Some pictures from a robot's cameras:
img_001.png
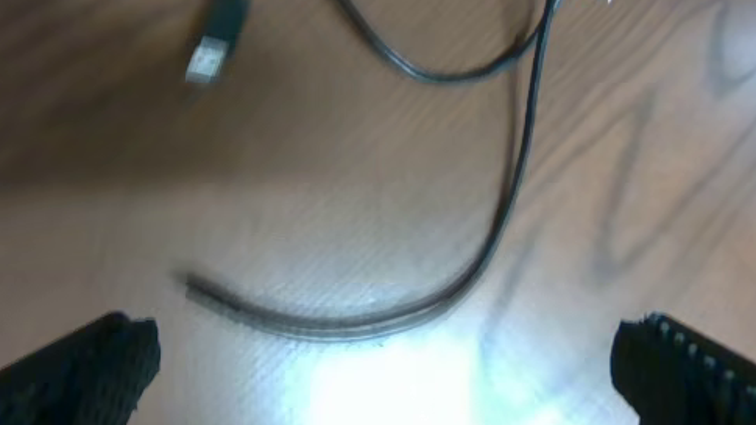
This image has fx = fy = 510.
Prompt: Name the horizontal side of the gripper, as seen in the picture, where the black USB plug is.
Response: Left.

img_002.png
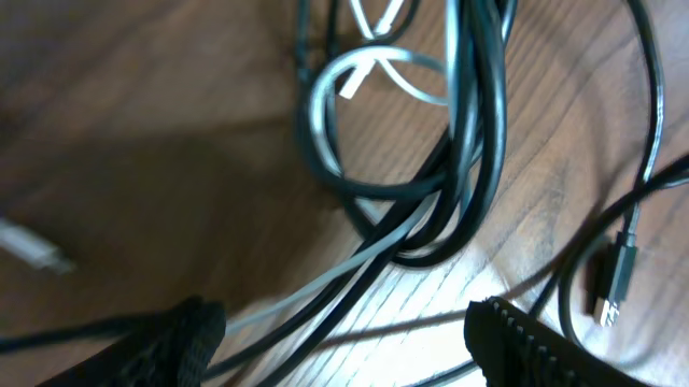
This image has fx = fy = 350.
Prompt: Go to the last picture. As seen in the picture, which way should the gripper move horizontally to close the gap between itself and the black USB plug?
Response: Right.

